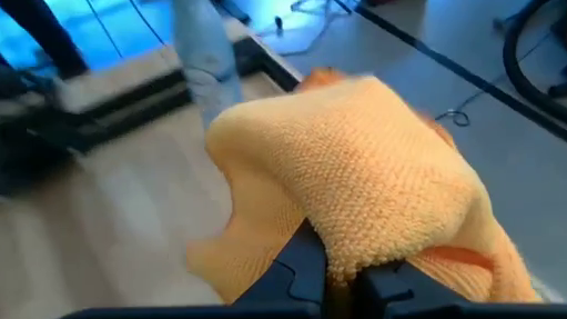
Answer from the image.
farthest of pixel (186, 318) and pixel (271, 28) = pixel (271, 28)
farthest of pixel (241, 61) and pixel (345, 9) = pixel (345, 9)
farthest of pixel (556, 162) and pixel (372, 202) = pixel (556, 162)
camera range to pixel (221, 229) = 445 mm
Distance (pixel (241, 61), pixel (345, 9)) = 1813 mm
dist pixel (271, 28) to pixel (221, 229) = 1903 mm
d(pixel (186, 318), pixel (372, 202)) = 60 mm
